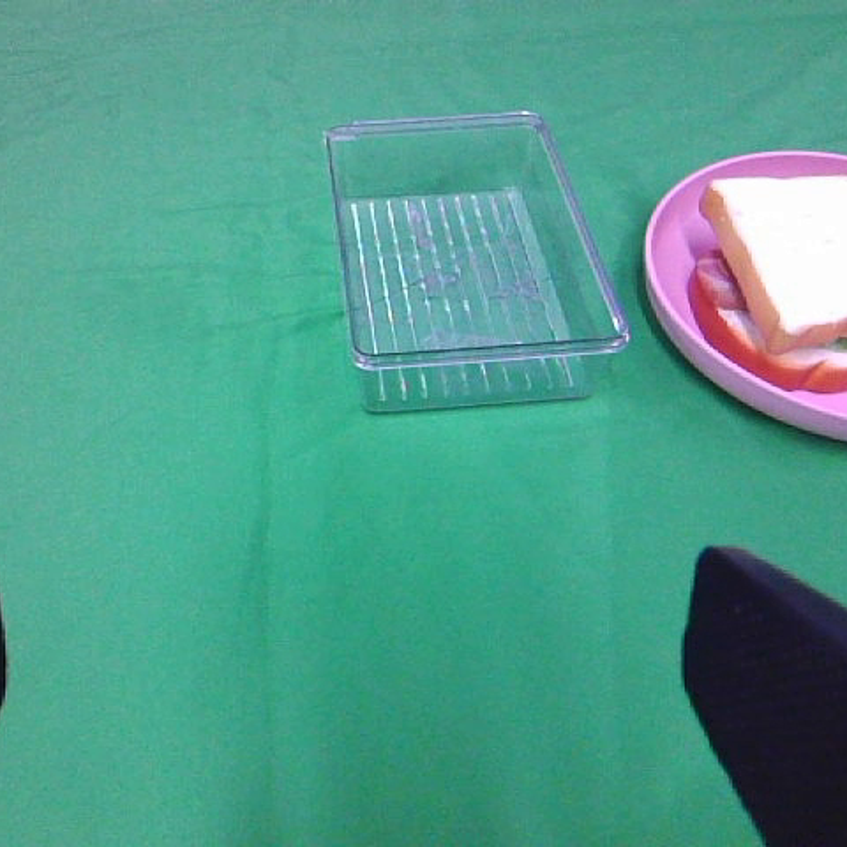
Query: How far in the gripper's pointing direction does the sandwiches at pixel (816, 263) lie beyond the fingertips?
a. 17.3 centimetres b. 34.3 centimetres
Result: b
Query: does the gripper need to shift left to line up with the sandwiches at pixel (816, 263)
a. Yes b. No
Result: b
